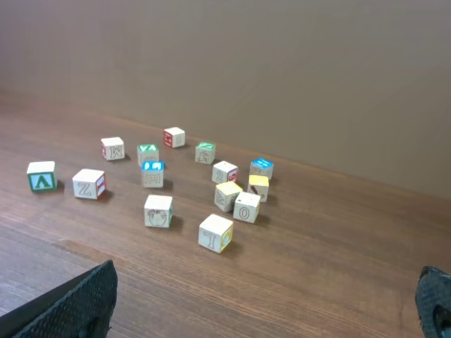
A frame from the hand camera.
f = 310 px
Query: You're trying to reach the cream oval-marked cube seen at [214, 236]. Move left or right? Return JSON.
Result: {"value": "left"}
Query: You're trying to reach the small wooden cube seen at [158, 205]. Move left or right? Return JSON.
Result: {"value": "left"}
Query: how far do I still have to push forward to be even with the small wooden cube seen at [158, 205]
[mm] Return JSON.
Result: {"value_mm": 258}
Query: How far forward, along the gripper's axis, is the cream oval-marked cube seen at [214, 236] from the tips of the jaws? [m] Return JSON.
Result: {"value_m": 0.220}
